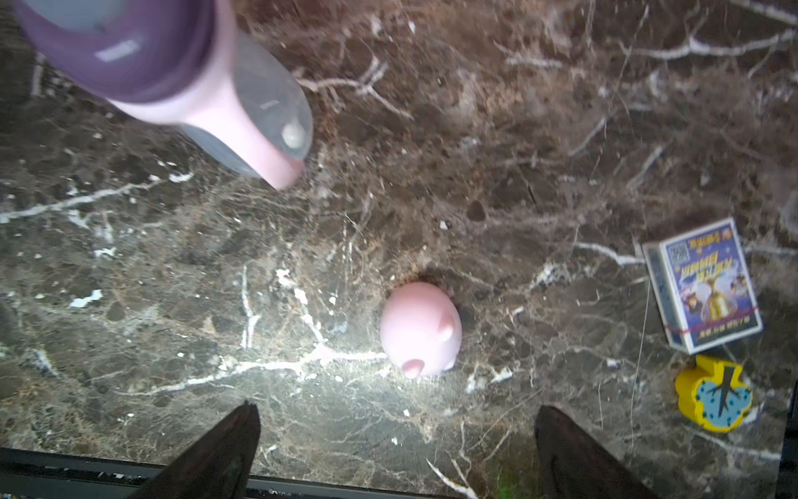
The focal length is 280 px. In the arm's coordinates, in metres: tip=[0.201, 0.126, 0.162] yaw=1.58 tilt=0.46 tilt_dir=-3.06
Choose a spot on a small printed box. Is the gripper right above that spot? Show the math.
Small printed box: pixel (696, 262)
Going straight down, the gripper lands at: (401, 329)
Gap right in the image ≈ 0.234 m
Gap up in the image ≈ 0.049 m
Image right, in the arm's axes = (cos(yaw), sin(yaw)) = (cos(1.58), sin(1.58)) = (-0.009, 1.000)
Image up, in the arm's axes = (-sin(yaw), cos(yaw)) = (-1.000, -0.009)
Move = gap right * image right + gap up * image up = 0.234 * (-0.009, 1.000) + 0.049 * (-1.000, -0.009) = (-0.051, 0.234) m
Goal = tip + move = (0.201, 0.126) + (-0.051, 0.234) = (0.150, 0.360) m
Distance to move = sqrt((-0.051)^2 + 0.234^2) = 0.239 m
Lined up (within 0.02 m)? 0.239 >= 0.02, so no
